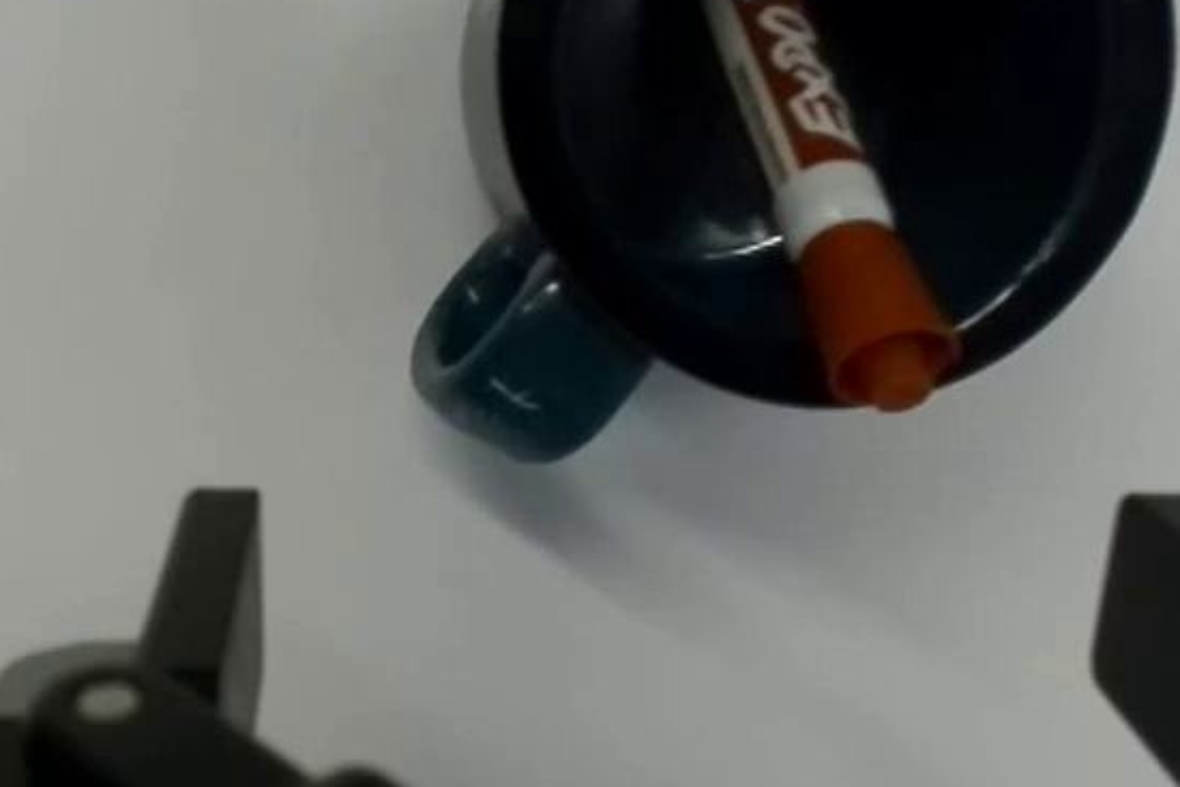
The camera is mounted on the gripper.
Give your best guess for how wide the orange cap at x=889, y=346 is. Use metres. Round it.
Best guess: 0.02 m.

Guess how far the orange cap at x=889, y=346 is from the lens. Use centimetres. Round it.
About 23 cm.

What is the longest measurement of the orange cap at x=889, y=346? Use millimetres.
It measures roughly 30 mm.

